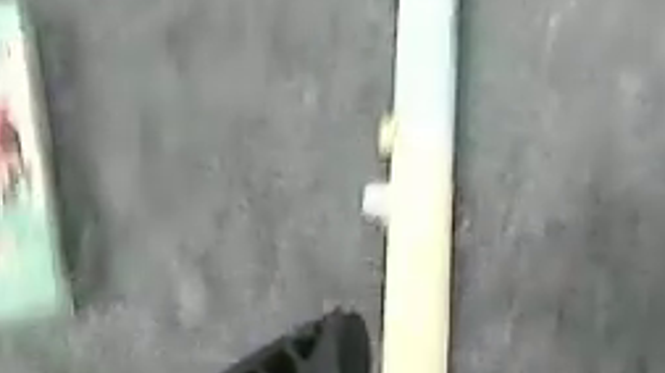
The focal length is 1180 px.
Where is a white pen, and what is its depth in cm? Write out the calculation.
Pixel: (416, 193)
Edge pixels: (363, 198), (453, 200)
Apparent size = √((453 − 363)² + (200 − 198)²) = 90 px
Actual size ≈ 1.8 cm
Distance from the camera = focal length × actual size / apparent size = 1180 × 1.8 / 90 = 23.6 cm
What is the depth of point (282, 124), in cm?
24.0
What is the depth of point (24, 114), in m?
0.22
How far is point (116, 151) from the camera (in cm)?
23.5
